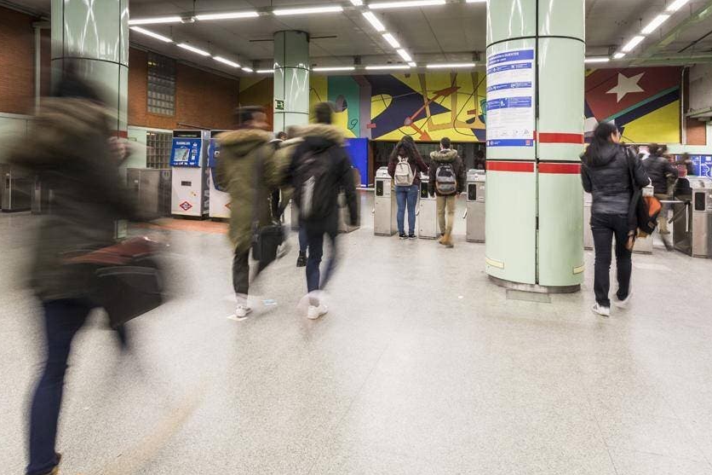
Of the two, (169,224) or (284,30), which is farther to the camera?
(284,30)

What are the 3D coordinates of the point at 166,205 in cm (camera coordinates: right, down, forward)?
(-425, -70, 1184)

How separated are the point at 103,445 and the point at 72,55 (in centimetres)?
149

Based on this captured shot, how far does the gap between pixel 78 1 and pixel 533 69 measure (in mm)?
6337

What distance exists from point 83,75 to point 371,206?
13.7m

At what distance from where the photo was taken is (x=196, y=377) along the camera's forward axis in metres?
2.85

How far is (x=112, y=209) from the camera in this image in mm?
1692

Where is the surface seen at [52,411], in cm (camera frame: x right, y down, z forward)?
(-95, 54, 162)

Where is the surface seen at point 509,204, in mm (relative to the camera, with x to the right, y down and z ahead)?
(1480, -316, 5312)

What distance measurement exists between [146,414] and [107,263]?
3.46 ft

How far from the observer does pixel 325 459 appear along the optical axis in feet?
6.83

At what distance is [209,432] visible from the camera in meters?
2.24

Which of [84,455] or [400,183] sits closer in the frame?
[84,455]

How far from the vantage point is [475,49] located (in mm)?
17468

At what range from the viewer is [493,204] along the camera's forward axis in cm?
550

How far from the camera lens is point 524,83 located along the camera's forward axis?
5.16 metres

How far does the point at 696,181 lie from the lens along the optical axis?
28.3 feet

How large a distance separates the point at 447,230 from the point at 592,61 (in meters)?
12.3

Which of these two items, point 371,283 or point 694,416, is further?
point 371,283

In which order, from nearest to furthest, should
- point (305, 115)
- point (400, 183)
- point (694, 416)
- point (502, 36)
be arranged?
point (694, 416) < point (502, 36) < point (400, 183) < point (305, 115)

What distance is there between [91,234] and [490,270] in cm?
456

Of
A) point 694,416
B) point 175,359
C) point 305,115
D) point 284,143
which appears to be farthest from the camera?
point 305,115

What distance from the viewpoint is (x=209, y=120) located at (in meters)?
21.4
